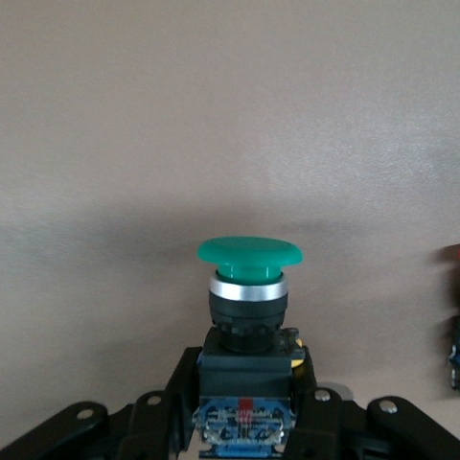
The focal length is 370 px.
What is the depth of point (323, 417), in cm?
10.5
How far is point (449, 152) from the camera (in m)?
0.180
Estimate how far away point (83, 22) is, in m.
0.172
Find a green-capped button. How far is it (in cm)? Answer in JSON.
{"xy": [245, 259], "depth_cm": 12.2}
